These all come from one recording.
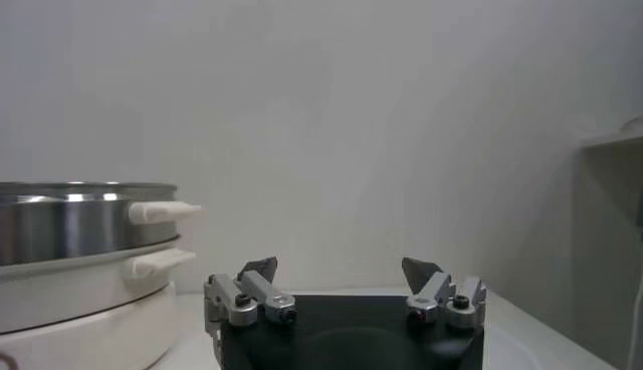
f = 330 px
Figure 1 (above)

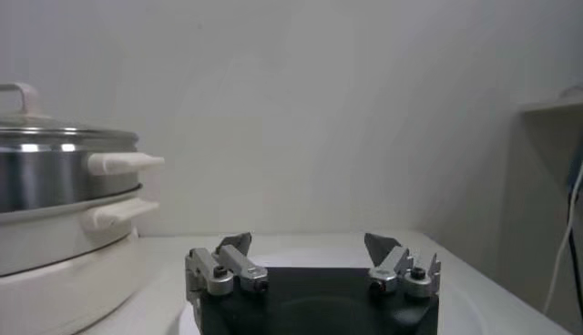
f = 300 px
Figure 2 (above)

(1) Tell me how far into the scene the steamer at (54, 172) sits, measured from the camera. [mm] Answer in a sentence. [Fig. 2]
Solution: The camera's distance to the steamer at (54, 172) comes out to 287 millimetres.
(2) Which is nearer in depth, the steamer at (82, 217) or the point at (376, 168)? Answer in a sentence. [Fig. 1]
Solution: Of the steamer at (82, 217) and the point at (376, 168), nearest the camera position is the steamer at (82, 217).
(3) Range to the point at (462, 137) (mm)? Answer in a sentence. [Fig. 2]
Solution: Seen from the camera, the point at (462, 137) lies at a depth of 677 millimetres.
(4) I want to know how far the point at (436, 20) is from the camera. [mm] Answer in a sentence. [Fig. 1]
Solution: The z-distance from the camera to the point at (436, 20) is 695 millimetres.
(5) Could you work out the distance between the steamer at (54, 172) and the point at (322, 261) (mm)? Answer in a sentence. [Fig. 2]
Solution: A straight line from the steamer at (54, 172) to the point at (322, 261) would be 387 millimetres long.
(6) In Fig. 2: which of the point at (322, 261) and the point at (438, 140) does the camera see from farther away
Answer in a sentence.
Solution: As for the point at (322, 261) and the point at (438, 140), the farther away is the point at (438, 140).
